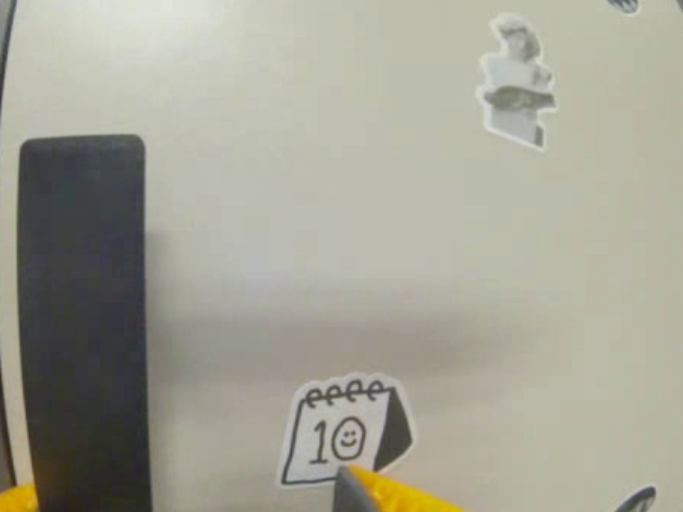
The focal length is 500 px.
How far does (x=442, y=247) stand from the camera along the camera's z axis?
158mm

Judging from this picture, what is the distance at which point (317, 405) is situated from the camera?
0.141 meters

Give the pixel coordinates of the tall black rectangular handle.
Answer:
(85, 358)

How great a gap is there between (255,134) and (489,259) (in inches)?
3.49

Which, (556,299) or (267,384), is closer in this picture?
(267,384)

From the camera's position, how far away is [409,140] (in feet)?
0.516

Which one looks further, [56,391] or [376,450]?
[376,450]

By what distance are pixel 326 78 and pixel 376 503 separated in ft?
0.479

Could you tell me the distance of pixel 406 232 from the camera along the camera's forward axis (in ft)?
0.505

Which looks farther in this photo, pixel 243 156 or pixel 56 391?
pixel 243 156

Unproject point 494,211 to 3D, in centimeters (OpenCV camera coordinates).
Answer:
(5.3, -1.8, 16.6)

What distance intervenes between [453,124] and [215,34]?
3.35 inches

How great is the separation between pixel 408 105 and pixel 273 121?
0.047 metres

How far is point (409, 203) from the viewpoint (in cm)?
15.5

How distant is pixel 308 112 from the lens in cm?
14.7

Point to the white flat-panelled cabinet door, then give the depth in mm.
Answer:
(439, 252), 157 mm

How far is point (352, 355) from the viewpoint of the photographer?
0.146 meters

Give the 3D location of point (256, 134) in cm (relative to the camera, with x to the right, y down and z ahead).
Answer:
(-2.4, -4.2, 14.2)

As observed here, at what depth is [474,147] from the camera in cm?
16.6

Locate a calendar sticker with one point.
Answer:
(346, 430)
